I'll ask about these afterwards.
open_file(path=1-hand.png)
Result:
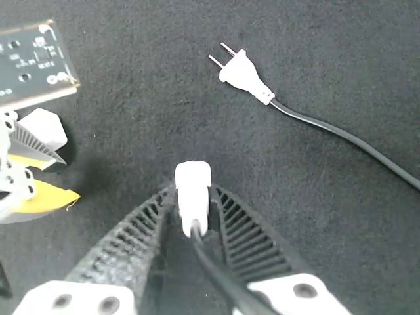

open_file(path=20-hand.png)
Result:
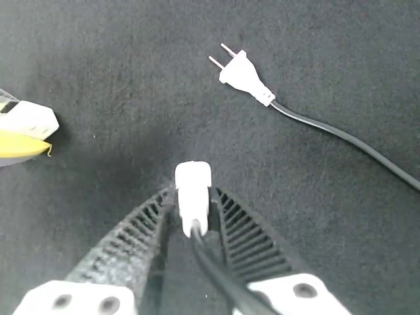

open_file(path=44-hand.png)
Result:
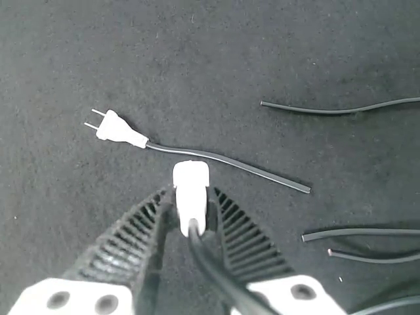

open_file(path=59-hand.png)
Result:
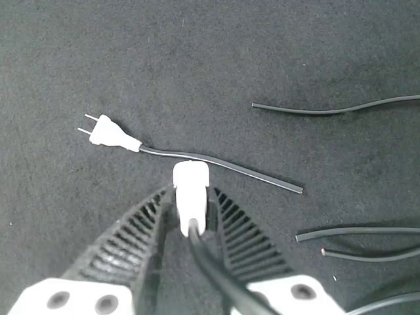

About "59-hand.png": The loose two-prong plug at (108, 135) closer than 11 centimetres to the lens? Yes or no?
no
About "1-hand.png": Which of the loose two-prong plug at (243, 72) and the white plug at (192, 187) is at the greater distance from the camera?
the loose two-prong plug
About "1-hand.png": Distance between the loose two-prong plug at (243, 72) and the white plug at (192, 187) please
11.1 centimetres
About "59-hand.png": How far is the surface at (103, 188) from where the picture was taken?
24.2 centimetres
